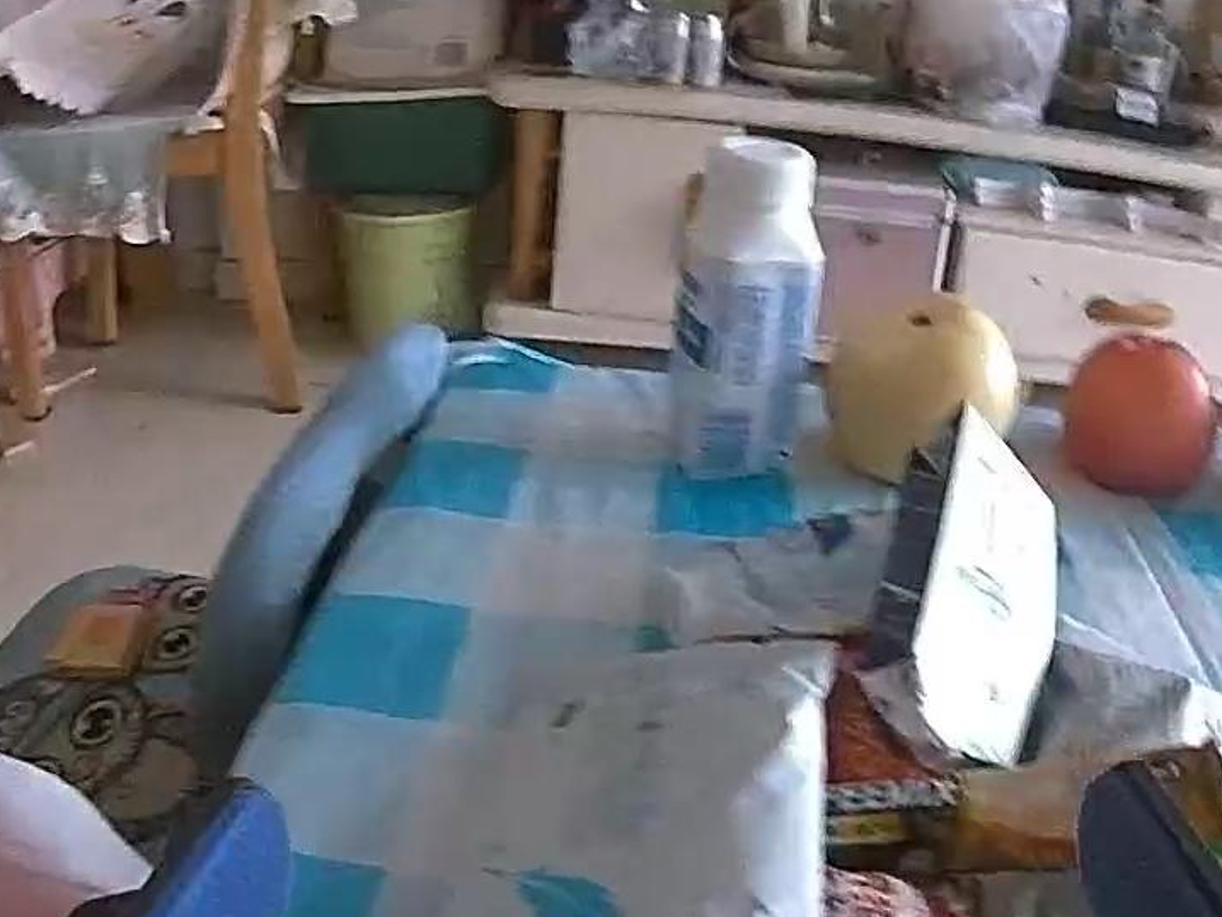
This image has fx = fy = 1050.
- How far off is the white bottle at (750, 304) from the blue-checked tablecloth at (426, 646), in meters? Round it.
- 0.18 m.
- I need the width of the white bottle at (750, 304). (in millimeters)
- 57 mm.
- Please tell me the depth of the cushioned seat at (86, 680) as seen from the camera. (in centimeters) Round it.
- 55 cm.
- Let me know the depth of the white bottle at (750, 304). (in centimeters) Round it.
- 39 cm.
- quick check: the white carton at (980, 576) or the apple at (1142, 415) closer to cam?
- The white carton.
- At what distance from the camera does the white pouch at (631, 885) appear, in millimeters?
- 208 mm.
